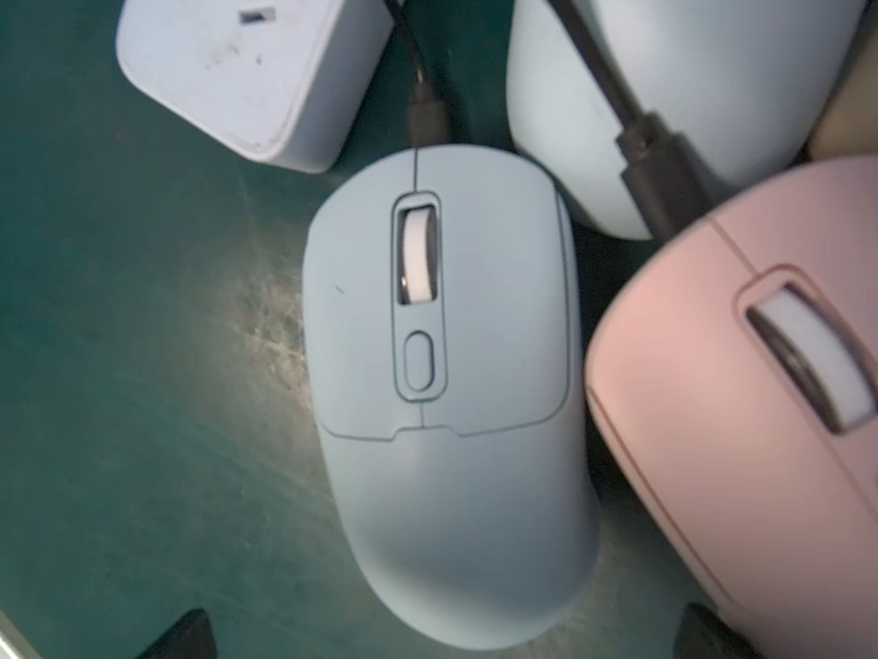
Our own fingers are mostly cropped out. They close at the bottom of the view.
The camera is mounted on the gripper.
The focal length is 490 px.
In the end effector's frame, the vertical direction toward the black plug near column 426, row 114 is up.
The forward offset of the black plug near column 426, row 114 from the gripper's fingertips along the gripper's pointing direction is 2.2 inches.
